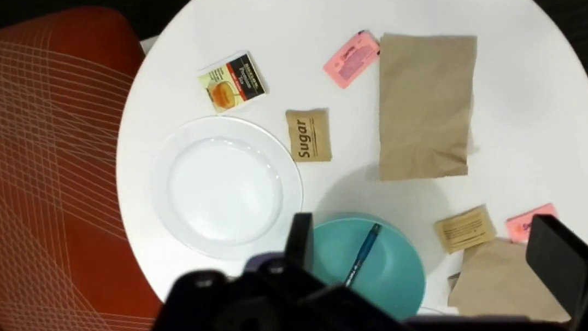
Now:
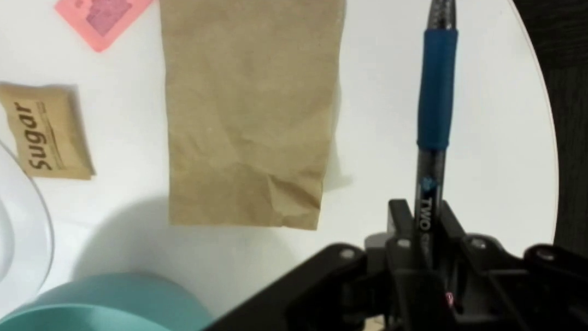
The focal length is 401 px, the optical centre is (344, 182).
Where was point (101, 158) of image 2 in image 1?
[337, 148]
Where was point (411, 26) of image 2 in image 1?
[511, 58]
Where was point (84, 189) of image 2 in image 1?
[326, 166]
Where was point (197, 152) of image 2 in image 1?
[394, 139]
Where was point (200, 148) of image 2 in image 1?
[396, 136]
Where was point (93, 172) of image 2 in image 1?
[331, 156]
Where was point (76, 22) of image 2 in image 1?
[333, 74]
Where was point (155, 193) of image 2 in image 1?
[366, 166]
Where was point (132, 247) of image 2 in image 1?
[348, 202]
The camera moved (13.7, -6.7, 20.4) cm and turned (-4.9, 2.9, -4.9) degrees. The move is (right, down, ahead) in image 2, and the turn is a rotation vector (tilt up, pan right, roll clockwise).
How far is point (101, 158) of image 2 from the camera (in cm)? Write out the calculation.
Match in image 1: (337, 148)
Lens distortion: small
Corrected for the turn = (337, 148) rotated by (4.9, -2.9, 4.9) degrees = (321, 112)
Parallax in x = 321 − 101 = 220 px
Pixels from centre = 321 − 344 = -23 px
Depth = (focal length × move right − pixels from centre × move ahead) ÷ parallax = (401 × 13.7 − (-23) × 20.4) ÷ 220 = (5493.7 − (-469.2)) ÷ 220 = 5962.9 ÷ 220 = 27.1 cm
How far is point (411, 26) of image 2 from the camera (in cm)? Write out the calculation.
Match in image 1: (511, 58)
Lens distortion: small
Corrected for the turn = (511, 58) rotated by (4.9, -2.9, 4.9) degrees = (504, 37)
Parallax in x = 504 − 411 = 93 px
Pixels from centre = 504 − 344 = 160 px
Depth = (focal length × move right − pixels from centre × move ahead) ÷ parallax = (401 × 13.7 − 160 × 20.4) ÷ 93 = (5493.7 − 3264) ÷ 93 = 2229.7 ÷ 93 = 24.0 cm
